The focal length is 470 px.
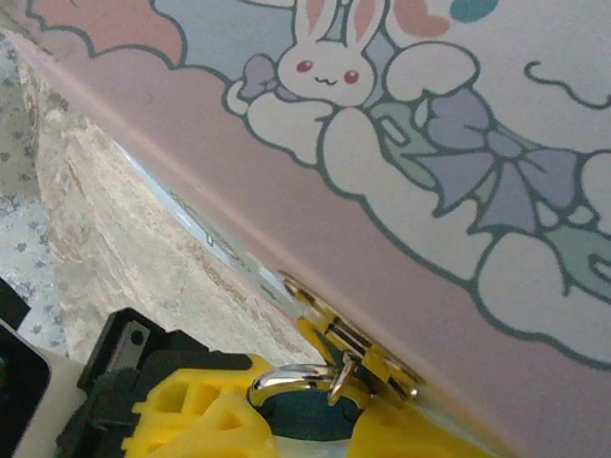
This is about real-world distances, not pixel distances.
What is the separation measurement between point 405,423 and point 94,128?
0.42 m

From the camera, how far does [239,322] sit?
1.069 ft

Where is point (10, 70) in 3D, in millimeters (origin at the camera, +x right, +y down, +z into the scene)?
(-356, -191, 571)

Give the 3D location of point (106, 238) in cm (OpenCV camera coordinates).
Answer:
(-19.0, 0.9, 44.9)

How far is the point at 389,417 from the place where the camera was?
8.0 centimetres

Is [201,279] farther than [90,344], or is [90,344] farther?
[90,344]

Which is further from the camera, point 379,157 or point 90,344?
point 90,344

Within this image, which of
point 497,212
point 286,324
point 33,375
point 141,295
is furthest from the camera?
point 141,295

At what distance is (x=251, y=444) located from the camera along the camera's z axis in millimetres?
73

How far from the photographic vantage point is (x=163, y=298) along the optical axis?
0.39 m

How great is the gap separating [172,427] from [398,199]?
119 mm

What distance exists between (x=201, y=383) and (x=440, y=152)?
4.73 inches

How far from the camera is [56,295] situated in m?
0.64

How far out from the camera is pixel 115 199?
421 mm

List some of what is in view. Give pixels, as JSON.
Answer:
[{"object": "white rabbit", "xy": [323, 51]}]

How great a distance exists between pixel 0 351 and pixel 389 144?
15.0 cm

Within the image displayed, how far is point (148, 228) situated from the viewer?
0.39 metres

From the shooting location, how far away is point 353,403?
7.9cm
